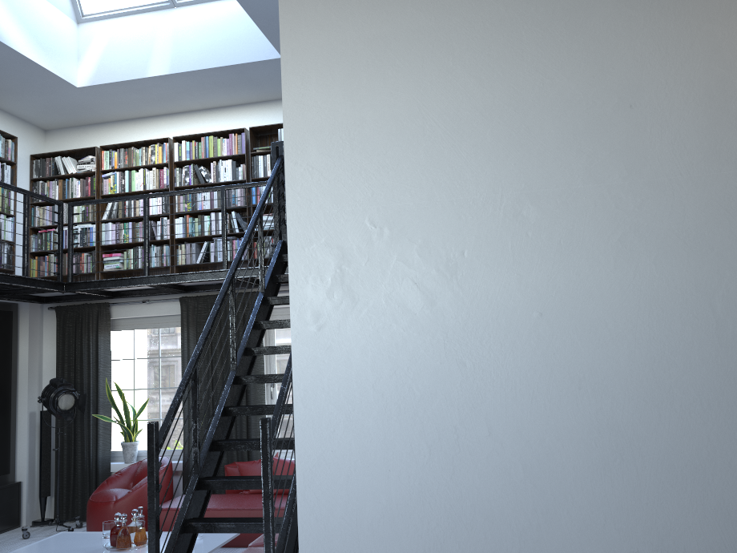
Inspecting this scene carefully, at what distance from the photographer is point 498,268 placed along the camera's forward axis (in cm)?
264

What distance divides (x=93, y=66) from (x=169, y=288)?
241cm

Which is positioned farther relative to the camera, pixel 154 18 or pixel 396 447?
pixel 154 18

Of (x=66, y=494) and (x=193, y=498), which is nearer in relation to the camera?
(x=193, y=498)

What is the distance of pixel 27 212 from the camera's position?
21.9 ft

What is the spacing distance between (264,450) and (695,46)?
240 cm

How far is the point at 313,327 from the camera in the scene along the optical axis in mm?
2762

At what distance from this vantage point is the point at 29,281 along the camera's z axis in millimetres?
6634

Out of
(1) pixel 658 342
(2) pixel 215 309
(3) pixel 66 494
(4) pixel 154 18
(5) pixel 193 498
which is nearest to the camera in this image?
(1) pixel 658 342

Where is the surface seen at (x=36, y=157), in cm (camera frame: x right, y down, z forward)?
(-390, -140, 824)

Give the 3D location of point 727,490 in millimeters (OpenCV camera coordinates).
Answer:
(1201, 713, 2414)

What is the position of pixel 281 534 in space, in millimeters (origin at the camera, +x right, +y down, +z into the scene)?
(-411, 1215, 3378)

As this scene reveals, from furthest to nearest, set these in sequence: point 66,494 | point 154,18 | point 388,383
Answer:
point 66,494 > point 154,18 > point 388,383

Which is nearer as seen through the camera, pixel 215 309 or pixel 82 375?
pixel 215 309

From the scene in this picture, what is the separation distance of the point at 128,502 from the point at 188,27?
15.3 feet

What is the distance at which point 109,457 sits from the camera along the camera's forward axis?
7.80m

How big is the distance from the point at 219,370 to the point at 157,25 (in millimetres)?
3629

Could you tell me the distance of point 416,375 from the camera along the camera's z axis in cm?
266

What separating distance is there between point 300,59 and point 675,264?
165 cm

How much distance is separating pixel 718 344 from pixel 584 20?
1277 mm

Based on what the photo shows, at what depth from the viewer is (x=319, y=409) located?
2.72 meters

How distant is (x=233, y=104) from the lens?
26.1 ft

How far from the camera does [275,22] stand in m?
6.08
